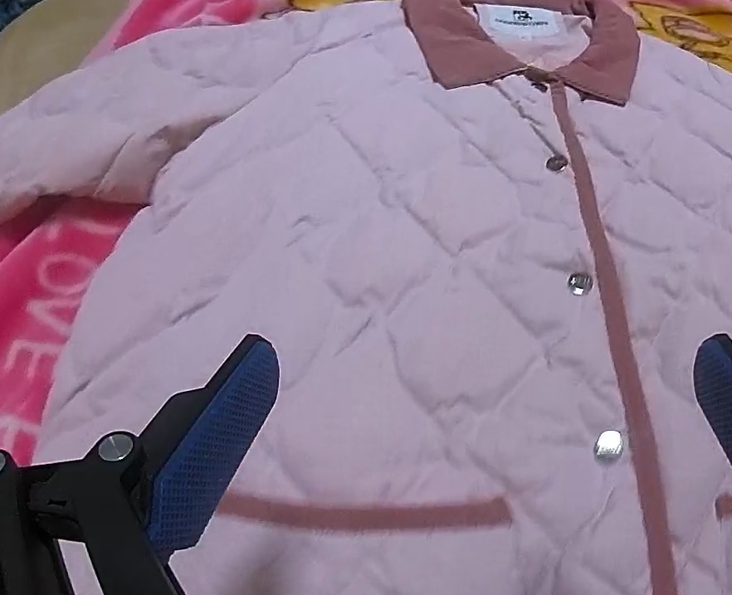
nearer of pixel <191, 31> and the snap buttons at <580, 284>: snap buttons at <580, 284>
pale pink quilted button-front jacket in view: Yes.
